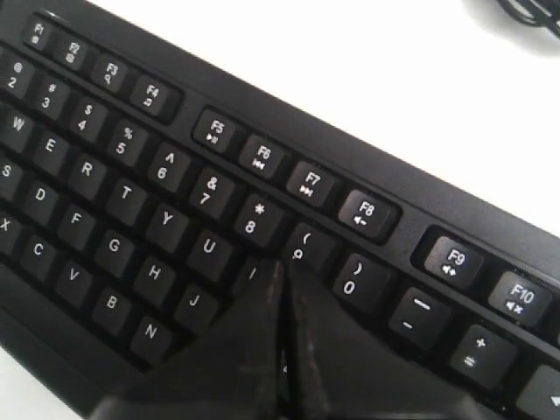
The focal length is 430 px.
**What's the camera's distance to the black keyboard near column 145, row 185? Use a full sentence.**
The camera sees the black keyboard near column 145, row 185 at a depth of 159 millimeters.

